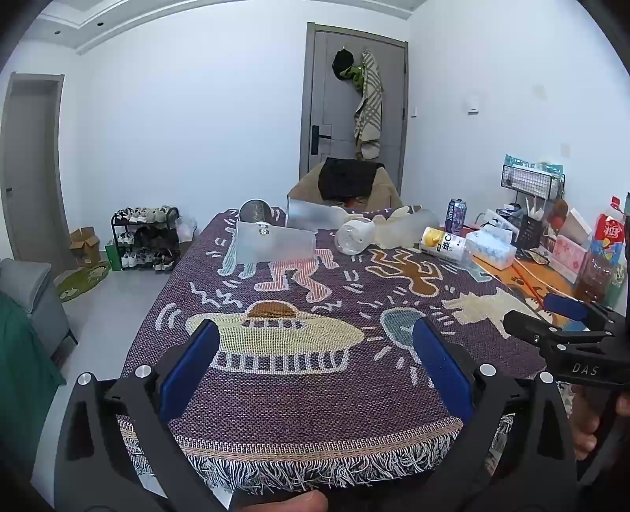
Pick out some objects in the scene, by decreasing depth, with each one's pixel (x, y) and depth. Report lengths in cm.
- black shoe rack: [169, 239], 172.7 cm
- beige chair: [384, 195], 107.5 cm
- purple drink can: [456, 210], 66.7 cm
- white plastic bottle: [354, 236], 49.4 cm
- frosted plastic box: [500, 255], 47.7 cm

